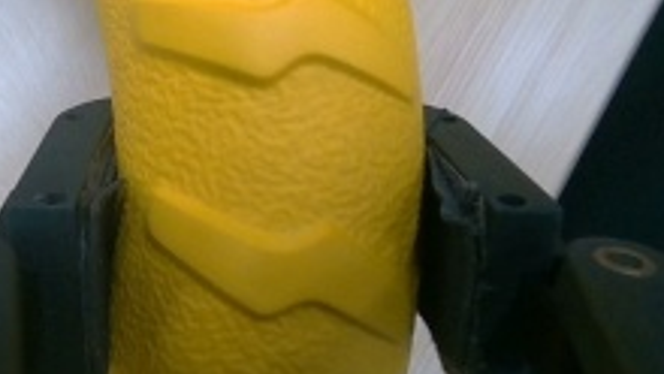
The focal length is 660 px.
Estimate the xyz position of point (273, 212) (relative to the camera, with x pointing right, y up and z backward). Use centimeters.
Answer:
(-0.7, -0.3, -7.5)

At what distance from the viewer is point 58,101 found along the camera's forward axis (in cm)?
13.9

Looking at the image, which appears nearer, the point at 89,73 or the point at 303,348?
the point at 303,348

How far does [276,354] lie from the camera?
7.8cm

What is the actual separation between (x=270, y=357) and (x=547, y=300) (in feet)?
0.11

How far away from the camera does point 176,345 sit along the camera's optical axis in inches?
3.12

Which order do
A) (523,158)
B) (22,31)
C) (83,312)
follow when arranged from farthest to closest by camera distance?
(523,158)
(22,31)
(83,312)

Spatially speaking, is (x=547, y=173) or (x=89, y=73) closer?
(x=89, y=73)

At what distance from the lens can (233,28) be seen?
73 millimetres

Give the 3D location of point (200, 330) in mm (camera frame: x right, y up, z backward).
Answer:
(-16, -17, -78)

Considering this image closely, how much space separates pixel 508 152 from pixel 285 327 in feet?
0.36

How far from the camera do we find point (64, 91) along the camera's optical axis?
0.456 ft

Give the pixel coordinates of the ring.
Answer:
(255,28)

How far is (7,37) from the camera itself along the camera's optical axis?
0.14 m

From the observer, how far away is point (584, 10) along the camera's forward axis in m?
0.18

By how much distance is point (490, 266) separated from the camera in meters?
0.08

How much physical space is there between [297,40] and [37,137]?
0.09m

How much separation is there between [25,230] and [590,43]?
15.6 centimetres
